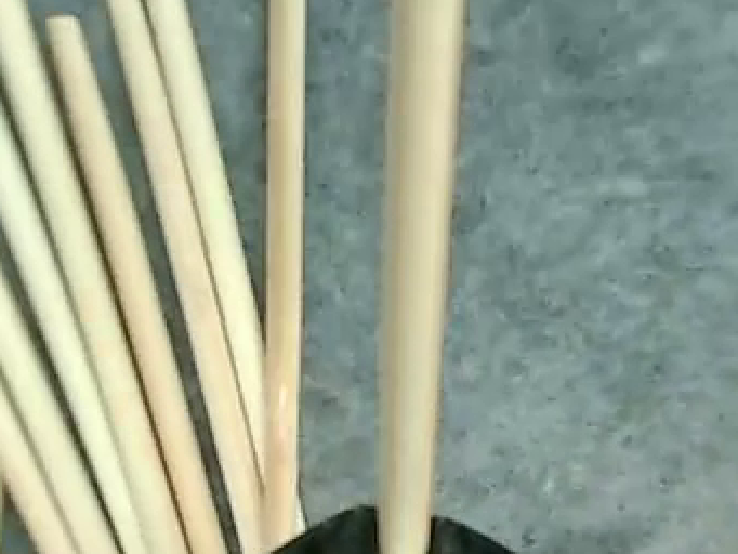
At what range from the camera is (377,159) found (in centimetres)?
16.2

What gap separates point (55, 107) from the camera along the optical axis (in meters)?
0.16

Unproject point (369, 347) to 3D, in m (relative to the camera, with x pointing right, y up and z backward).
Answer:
(0.000, -0.012, -0.165)

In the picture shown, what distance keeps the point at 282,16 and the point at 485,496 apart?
0.09 metres

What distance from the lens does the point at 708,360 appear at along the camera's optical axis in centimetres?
16.1

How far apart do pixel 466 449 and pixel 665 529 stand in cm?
3.8

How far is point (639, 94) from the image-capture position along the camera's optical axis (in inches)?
6.20

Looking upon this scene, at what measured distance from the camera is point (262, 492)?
0.542 ft

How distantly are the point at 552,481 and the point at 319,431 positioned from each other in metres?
0.04

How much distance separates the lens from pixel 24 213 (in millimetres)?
163

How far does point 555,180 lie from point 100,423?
3.35 inches

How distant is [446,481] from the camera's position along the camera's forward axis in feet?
0.55

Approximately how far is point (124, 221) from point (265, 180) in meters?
0.02

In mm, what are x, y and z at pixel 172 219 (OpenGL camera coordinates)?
(-31, 9, -161)

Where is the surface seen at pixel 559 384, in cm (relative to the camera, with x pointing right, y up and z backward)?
(3.2, -1.8, -16.4)

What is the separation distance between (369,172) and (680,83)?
52 millimetres

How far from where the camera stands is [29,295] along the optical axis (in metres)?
0.17

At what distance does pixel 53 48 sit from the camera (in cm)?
16.2
